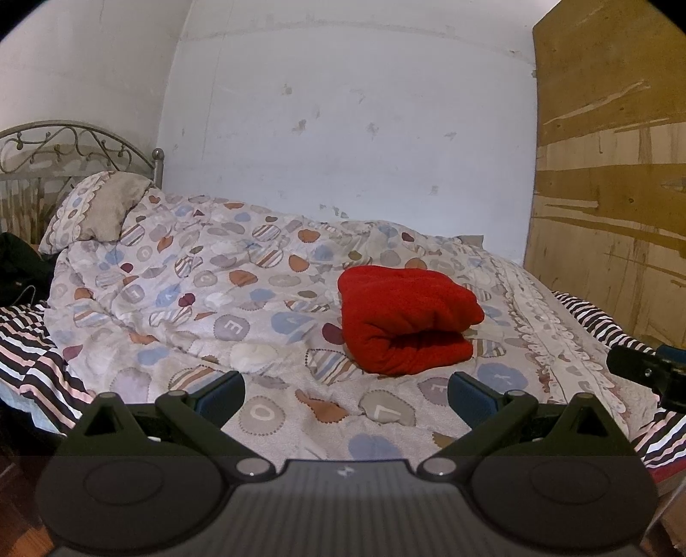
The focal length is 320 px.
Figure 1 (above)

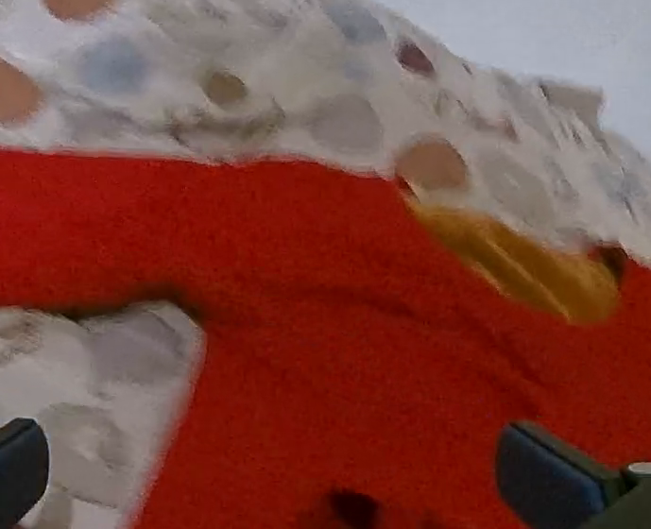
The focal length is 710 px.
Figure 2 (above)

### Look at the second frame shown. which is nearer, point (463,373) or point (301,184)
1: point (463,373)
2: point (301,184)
1

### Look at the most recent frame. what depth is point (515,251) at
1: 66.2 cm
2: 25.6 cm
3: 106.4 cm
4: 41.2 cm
4

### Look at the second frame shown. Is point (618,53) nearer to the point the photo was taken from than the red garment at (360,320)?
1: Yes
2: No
2

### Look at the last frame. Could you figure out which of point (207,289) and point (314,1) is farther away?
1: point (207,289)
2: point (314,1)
2

